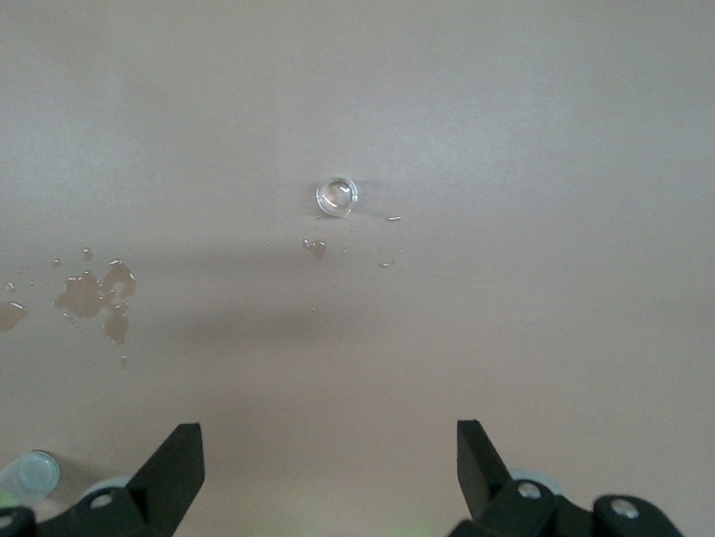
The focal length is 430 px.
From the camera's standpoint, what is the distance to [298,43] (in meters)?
0.561

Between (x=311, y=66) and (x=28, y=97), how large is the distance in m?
0.379

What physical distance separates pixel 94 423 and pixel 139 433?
0.069m

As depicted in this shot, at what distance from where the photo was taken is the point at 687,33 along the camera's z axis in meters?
0.564

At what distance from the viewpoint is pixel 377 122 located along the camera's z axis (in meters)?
0.580

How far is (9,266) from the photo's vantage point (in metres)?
0.611

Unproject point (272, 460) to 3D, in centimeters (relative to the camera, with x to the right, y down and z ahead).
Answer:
(-13.6, 29.3, 66.5)

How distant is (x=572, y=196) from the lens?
1.964 feet

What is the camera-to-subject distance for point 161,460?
12.9cm

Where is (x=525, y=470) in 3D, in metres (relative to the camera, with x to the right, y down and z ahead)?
(0.258, 0.312, 0.669)

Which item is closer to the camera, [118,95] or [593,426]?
[118,95]

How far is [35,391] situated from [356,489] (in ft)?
1.673

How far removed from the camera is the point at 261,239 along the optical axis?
606 millimetres

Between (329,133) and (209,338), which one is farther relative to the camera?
(209,338)

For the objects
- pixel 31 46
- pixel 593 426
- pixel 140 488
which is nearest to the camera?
pixel 140 488

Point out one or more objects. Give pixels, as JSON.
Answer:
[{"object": "glass cup", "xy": [336, 196]}]

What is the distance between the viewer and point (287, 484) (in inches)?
26.44

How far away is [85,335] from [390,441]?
0.480 metres
